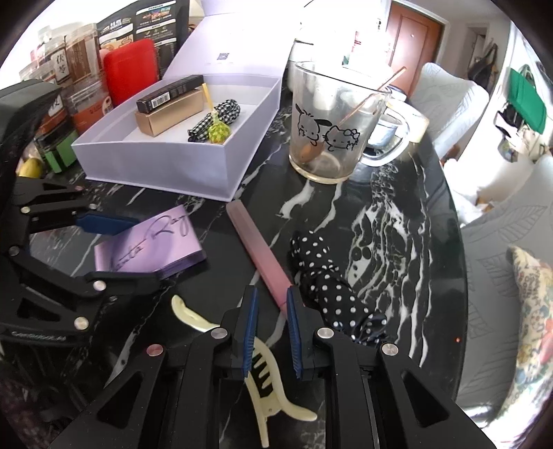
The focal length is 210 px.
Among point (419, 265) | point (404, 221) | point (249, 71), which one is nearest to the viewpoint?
point (419, 265)

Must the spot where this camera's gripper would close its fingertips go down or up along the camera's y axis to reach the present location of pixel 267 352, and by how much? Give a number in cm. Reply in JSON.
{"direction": "down", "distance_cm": 3.7}

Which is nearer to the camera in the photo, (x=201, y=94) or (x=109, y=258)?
(x=109, y=258)

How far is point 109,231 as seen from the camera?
0.444ft

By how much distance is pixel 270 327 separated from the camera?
0.426 ft

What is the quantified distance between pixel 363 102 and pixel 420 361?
202 mm

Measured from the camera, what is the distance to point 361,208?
0.638ft

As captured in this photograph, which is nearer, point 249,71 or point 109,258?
point 109,258

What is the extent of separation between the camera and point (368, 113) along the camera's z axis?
132 millimetres

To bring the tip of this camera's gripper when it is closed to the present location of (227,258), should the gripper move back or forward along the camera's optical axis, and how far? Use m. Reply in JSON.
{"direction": "forward", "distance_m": 0.027}

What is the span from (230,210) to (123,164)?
0.130 m

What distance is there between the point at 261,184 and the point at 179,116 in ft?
0.617

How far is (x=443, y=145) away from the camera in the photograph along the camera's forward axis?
1.150 feet

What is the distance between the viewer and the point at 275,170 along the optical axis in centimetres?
21.5

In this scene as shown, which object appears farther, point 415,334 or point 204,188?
point 204,188

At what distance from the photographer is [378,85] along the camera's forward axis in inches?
5.80

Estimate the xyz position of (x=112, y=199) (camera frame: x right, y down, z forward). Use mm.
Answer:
(-173, -39, 182)

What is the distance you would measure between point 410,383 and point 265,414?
91 mm

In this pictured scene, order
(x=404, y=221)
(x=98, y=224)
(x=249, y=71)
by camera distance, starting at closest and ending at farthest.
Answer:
(x=98, y=224)
(x=404, y=221)
(x=249, y=71)

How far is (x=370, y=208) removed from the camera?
0.641 ft

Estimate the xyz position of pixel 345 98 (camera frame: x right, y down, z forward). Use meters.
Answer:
(0.053, -0.099, 0.123)

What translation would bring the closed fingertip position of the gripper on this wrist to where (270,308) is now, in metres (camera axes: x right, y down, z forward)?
(-0.002, 0.012, 0.008)

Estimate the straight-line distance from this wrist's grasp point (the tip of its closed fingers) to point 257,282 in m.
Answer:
0.022

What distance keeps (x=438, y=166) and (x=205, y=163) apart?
0.367m

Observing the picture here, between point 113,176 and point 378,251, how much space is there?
288 millimetres

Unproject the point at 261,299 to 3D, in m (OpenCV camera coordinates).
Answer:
(-0.007, 0.043, 0.140)

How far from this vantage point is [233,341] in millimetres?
74
